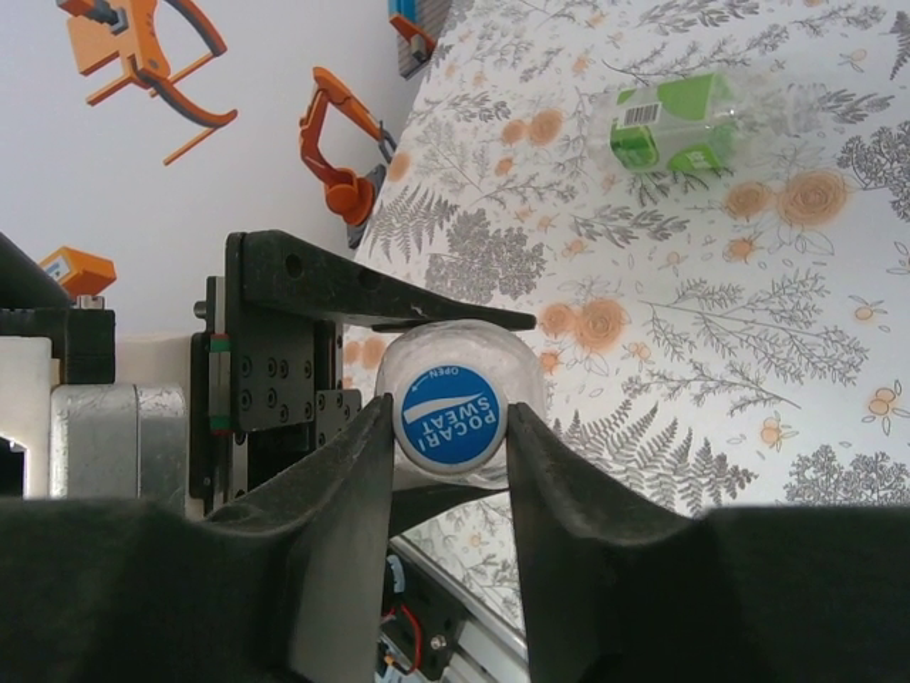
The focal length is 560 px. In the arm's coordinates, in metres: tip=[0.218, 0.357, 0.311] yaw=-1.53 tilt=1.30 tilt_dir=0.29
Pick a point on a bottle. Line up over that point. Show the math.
Bottle: pixel (452, 376)
Where the gripper would land: (451, 411)
Error right in the picture ≈ 0.009 m
Error up in the picture ≈ 0.006 m
Picture right, in the arm's axes = (cos(yaw), sin(yaw)) = (cos(-1.53), sin(-1.53)) = (0.041, -0.999)
Picture up, in the arm's axes = (-sin(yaw), cos(yaw)) = (0.999, 0.041)
Move = error right × picture right + error up × picture up = 0.009 × (0.041, -0.999) + 0.006 × (0.999, 0.041) = (0.006, -0.009) m
Goal = tip + move = (0.218, 0.357) + (0.006, -0.009) = (0.224, 0.348) m
Length of the move = √(0.006² + (-0.009)²) = 0.011 m
Lined up before the move (within 0.02 m)? 0.011 < 0.02, so yes
